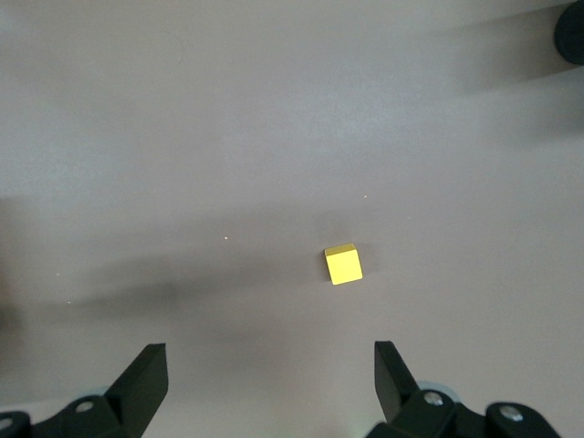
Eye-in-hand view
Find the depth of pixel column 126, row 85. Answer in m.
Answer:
0.565 m
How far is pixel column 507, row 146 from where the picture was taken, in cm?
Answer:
56.4 cm
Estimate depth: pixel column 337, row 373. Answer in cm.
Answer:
64.1 cm
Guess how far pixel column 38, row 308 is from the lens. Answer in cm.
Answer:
63.7 cm
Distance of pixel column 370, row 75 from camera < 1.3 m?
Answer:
yes
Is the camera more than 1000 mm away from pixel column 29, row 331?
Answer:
no
